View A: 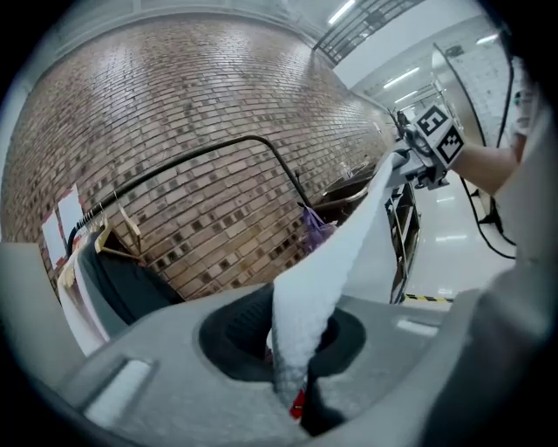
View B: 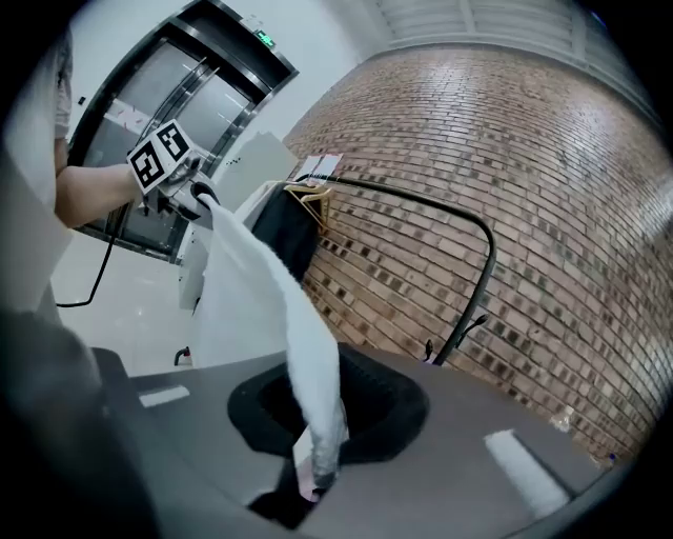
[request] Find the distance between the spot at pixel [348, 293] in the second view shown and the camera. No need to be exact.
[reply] 77 cm
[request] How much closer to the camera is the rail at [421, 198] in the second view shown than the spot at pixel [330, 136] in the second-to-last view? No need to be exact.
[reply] 71 cm
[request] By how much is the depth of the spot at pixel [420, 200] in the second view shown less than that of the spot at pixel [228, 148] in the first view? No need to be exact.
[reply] 21 cm
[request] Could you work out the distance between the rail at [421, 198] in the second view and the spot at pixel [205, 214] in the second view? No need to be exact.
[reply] 59 cm
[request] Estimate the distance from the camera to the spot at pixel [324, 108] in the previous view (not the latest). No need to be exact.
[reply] 123 cm
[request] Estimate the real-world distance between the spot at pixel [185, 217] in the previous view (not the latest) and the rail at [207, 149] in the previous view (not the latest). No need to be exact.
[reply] 34 cm
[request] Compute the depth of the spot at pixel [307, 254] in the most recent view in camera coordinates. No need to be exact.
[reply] 89 cm
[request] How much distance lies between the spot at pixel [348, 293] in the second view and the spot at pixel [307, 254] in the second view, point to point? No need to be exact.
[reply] 32 cm
